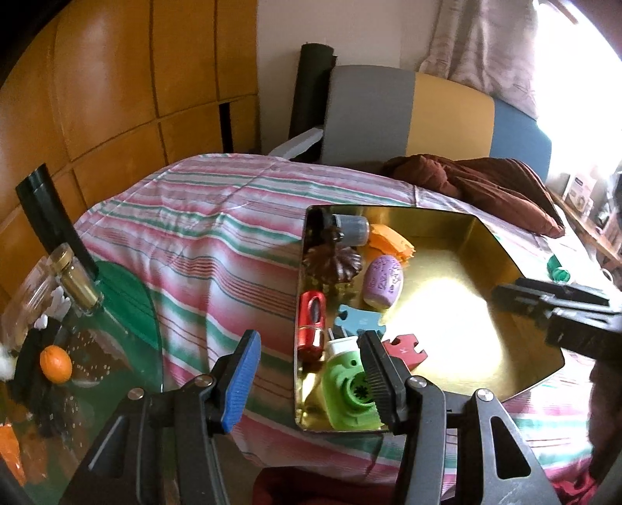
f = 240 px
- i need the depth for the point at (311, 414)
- about 0.174m
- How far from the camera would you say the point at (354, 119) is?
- about 0.875m
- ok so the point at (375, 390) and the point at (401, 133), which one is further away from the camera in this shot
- the point at (401, 133)
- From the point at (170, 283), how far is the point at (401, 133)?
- about 0.997m
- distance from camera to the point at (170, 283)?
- about 0.272m
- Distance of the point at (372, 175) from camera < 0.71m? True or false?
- true
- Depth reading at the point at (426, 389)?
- about 0.063m
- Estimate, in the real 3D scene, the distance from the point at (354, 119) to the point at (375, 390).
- about 1.078m
